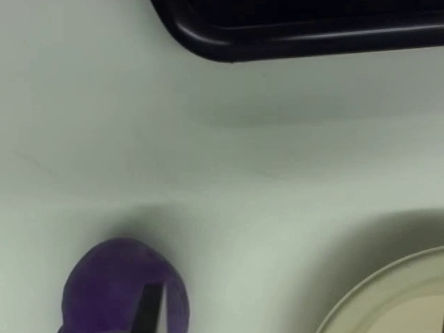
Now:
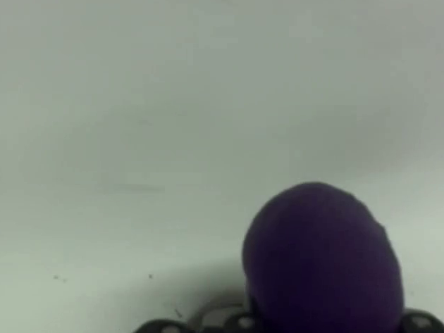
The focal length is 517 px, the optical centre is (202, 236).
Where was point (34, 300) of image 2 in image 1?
out of view
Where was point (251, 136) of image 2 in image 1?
[64, 296]
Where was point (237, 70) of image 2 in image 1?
[57, 238]
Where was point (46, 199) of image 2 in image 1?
out of view
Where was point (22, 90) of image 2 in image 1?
out of view
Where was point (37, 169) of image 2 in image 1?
out of view
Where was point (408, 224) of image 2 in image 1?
out of view
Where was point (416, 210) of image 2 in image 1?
out of view
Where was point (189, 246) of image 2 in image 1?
out of view
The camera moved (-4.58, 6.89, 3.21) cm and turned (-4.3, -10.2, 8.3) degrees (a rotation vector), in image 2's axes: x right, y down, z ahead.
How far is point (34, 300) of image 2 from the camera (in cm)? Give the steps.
Match in image 1: out of view, so can't triangulate
Depth by eye: about 32.2 cm
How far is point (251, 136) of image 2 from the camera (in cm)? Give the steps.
Match in image 1: (64, 296)
Lens distortion: small
Corrected for the turn = (64, 296) rotated by (4.3, 10.2, -8.3) degrees = (166, 268)
Shift in y = 268 - 136 = 132 px
Pixels from centre = 268 - 236 = 32 px
Depth = (focal length * move down - pixels from centre * move ahead) / shift = (517 * 6.89 - 32 * 3.21) / 132 = (3562.13 - 102.72) / 132 = 3459.41 / 132 = 26.2 cm
